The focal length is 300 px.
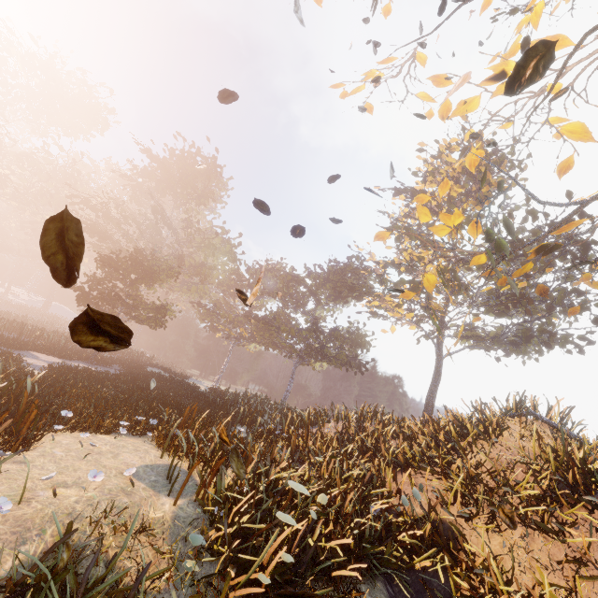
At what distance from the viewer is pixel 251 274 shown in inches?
1697

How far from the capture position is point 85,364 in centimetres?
1934

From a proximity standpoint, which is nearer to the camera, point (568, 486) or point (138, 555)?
point (138, 555)

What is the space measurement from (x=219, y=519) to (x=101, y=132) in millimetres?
60533

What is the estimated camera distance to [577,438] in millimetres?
8836

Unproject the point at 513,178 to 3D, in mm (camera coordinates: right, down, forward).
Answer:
(5816, -3256, 8109)

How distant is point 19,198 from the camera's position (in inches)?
1620

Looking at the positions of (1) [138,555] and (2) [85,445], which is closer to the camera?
(1) [138,555]

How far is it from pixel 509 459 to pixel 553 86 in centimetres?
1121

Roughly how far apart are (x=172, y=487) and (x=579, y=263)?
15093mm

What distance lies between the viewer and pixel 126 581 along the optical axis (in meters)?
4.41

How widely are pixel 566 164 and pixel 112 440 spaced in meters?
17.2

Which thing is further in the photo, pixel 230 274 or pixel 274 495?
pixel 230 274

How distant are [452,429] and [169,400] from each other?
11.9 metres

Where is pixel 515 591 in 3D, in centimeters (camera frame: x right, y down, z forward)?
(424, 575, 587)

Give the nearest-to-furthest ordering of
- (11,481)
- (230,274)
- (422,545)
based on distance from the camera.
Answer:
(11,481) < (422,545) < (230,274)

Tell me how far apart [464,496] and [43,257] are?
412 inches

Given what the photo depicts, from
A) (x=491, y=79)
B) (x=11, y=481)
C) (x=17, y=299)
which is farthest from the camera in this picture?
(x=17, y=299)

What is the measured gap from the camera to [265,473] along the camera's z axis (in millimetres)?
6914

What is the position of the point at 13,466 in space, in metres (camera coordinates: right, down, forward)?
(-4.95, 2.91, 5.19)

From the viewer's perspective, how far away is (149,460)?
7211 millimetres

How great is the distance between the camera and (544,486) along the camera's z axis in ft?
23.2

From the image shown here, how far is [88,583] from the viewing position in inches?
156
